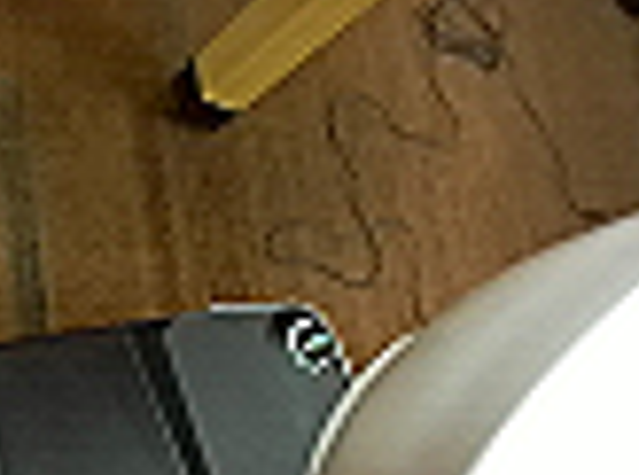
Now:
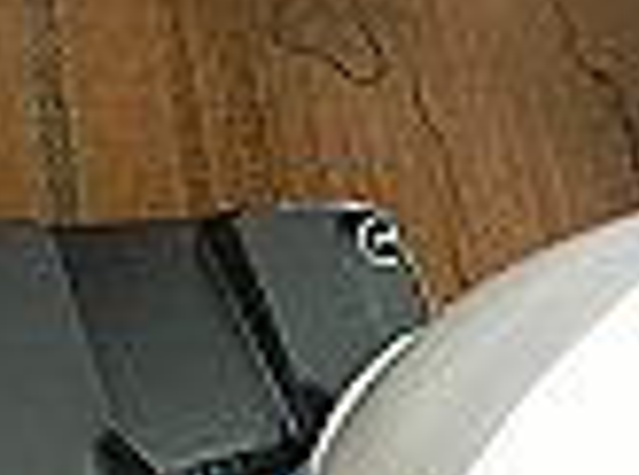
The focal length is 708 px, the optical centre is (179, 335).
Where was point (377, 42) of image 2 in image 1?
[329, 97]
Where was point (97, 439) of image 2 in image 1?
out of view
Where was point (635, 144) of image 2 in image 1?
[584, 188]
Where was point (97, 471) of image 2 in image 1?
out of view
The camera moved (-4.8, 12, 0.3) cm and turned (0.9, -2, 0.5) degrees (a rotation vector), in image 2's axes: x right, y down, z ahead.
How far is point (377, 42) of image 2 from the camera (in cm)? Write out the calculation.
In image 1: (329, 97)
Lens distortion: small
Corrected for the turn = (329, 97) rotated by (-0.9, 2, -0.5) degrees = (352, 106)
Parallax in y = 106 - 42 = 64 px
Pixels from centre = 106 - 335 = -229 px
Depth = (focal length · move down - pixels from centre · move ahead) / parallax = (708 · 12 - (-229) · 0.3) / 64 = (8496 - (-68.7)) / 64 = 8564.7 / 64 = 133.8 cm
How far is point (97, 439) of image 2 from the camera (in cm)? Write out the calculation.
In image 1: out of view, so can't triangulate
Depth ≈ 52.5 cm
